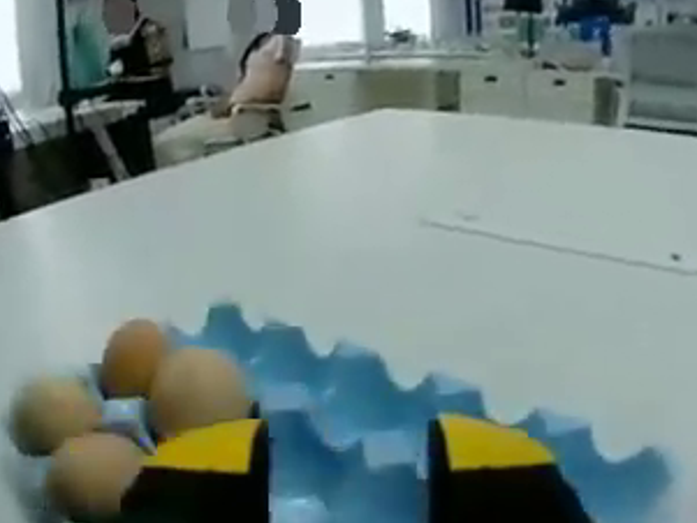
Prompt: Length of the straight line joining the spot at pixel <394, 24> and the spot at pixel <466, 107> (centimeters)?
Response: Around 374.8 cm.

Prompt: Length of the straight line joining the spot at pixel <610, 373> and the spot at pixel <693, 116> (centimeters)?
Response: Around 227.8 cm.

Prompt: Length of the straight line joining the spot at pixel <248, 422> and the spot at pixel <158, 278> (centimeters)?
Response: Around 28.7 cm.

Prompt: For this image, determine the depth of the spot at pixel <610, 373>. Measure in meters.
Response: It's 0.226 m away.

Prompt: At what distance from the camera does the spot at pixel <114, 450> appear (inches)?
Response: The spot at pixel <114, 450> sits about 5.6 in away.

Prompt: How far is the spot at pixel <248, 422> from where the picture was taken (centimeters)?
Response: Somewhere near 10.8 cm.

